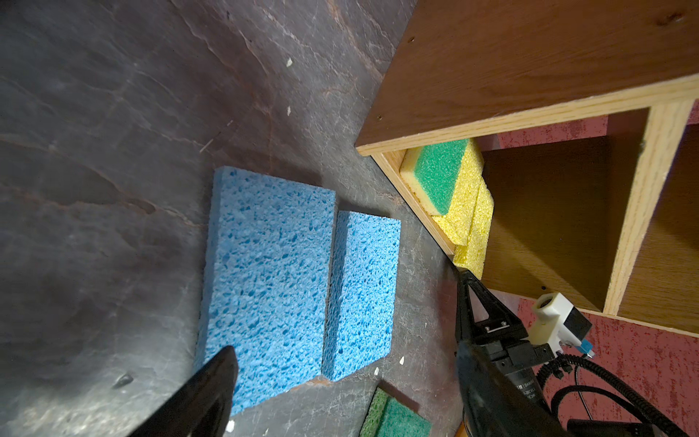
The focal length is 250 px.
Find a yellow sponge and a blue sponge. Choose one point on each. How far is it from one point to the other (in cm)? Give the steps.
Yellow sponge: pixel (469, 255), depth ≈ 32.2 cm
Blue sponge: pixel (367, 235), depth ≈ 20.6 cm
Difference in the image plane ≈ 14.8 cm
Depth difference = 32.2 - 20.6 = 11.6 cm
Straight-line distance = √(difference in the image plane² + depth difference²) = √(14.8² + 11.6²) = 18.8 cm
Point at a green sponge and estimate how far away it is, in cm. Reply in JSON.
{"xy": [430, 166], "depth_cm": 22.6}
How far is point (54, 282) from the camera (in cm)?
9.4
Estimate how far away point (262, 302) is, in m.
0.138
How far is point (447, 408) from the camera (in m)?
0.381
